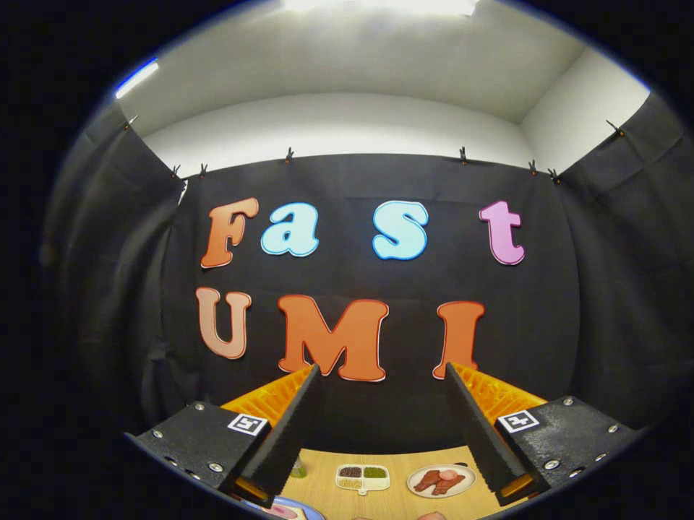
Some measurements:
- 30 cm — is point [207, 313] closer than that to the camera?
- No.
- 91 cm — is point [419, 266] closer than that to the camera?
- Yes.
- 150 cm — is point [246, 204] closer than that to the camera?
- Yes.
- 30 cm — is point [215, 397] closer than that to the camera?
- No.
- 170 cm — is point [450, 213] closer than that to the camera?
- Yes.
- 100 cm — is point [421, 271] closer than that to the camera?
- Yes.
